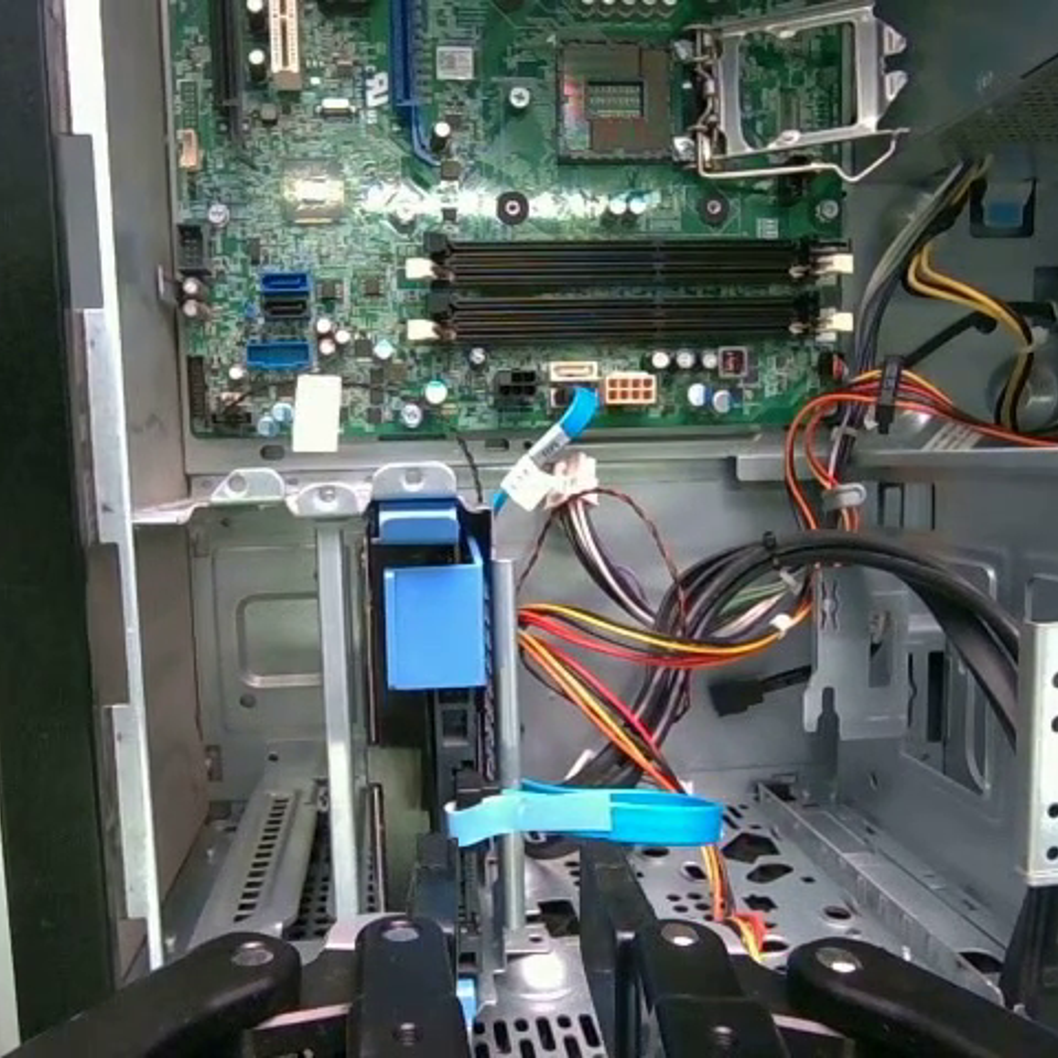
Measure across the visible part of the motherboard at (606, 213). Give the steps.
Actual size ≈ 24.1 cm
Endpoints: (178, 220), (841, 210)
Size in the image = √((841 - 178)² + (220 - 210)²) = 663 px
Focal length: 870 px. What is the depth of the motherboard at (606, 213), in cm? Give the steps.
Depth = focal length · actual size / size in the image = 870 · 24.1 / 663 = 31.6 cm
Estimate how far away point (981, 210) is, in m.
0.335
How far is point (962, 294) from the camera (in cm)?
28.4
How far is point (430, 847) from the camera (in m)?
0.150
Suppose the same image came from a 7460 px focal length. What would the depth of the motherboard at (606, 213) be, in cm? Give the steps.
Depth = focal length · actual size / size in the image = 7460 · 24.1 / 663 = 271.2 cm
